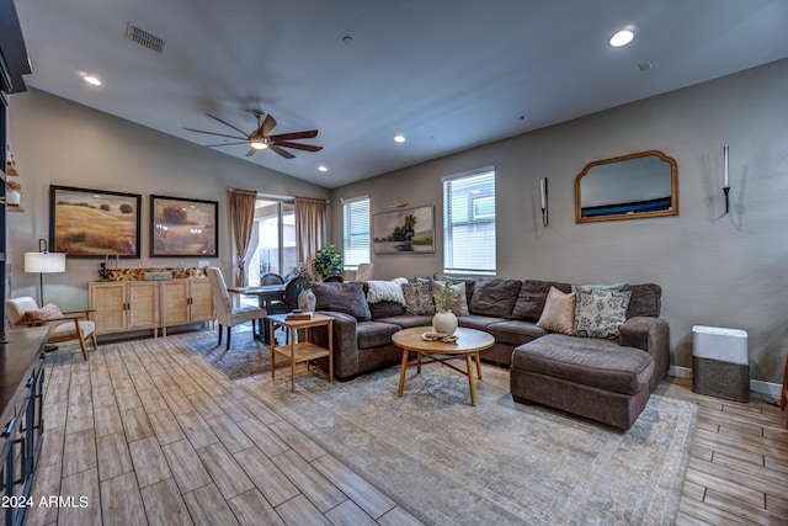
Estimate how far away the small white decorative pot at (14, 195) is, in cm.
337.5
